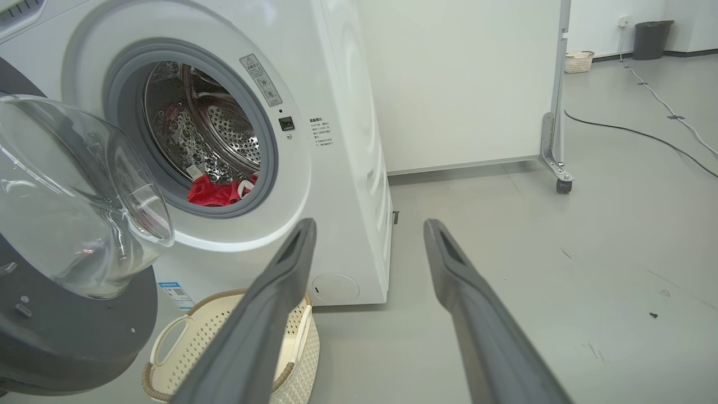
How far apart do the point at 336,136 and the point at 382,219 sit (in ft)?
1.068

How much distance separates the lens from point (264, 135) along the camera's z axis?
45.8 centimetres

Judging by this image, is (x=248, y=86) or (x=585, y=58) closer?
(x=248, y=86)

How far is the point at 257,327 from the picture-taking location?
69 mm

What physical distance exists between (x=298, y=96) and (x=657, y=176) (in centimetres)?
116.0

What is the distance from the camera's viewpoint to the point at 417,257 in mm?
794

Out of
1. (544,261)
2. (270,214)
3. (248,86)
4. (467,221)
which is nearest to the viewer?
(248,86)

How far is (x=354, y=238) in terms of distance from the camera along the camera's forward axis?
1.767 ft

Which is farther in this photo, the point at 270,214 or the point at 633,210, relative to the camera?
the point at 633,210

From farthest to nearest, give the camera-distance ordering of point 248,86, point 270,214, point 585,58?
point 585,58
point 270,214
point 248,86

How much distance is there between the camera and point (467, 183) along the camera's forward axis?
3.570ft

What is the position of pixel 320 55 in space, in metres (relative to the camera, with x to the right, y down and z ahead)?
(-0.052, -0.223, 0.373)

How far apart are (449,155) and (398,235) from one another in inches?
14.84

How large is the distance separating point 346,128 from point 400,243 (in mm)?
502

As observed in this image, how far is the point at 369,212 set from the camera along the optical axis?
0.546 metres

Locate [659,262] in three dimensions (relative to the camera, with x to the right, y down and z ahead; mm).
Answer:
(687, 97, 604)

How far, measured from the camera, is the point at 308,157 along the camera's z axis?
462 mm

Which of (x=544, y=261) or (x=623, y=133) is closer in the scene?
(x=544, y=261)

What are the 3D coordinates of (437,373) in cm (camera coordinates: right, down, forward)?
(14.5, 28.5, 51.2)

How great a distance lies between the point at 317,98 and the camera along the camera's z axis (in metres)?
0.403

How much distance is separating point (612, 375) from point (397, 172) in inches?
33.06

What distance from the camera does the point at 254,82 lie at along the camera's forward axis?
41.7 centimetres

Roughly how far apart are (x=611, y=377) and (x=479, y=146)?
0.765 metres
